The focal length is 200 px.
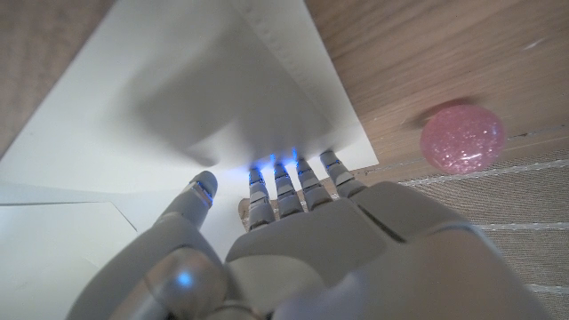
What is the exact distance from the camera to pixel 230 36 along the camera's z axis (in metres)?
0.061

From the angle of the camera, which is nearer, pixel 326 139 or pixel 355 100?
pixel 355 100

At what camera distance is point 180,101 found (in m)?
0.085

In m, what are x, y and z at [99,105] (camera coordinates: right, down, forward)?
(-0.073, -0.022, 0.081)

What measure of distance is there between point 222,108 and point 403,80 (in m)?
0.088

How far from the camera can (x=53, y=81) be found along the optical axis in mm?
68

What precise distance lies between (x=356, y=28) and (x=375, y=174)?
31.3 centimetres

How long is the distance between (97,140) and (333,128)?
0.134 meters

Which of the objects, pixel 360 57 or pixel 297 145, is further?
pixel 297 145

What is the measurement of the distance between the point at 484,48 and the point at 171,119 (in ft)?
0.466

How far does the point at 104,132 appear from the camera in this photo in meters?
0.098

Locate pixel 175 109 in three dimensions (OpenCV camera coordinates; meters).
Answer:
(-0.047, -0.023, 0.090)

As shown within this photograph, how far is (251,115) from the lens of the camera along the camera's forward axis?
103 millimetres

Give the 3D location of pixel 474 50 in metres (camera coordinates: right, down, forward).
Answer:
(0.082, -0.044, 0.084)

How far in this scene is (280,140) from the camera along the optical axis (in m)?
0.137

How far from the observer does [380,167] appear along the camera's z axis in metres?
0.298

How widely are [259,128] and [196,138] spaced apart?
0.038 m

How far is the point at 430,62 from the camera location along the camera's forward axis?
0.287 ft

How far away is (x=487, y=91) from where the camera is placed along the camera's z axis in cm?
11.9

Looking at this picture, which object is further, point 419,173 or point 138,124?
point 419,173

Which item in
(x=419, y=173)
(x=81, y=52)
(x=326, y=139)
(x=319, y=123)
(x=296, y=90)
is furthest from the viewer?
(x=419, y=173)

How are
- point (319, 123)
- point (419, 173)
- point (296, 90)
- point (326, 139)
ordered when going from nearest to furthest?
point (296, 90), point (319, 123), point (326, 139), point (419, 173)
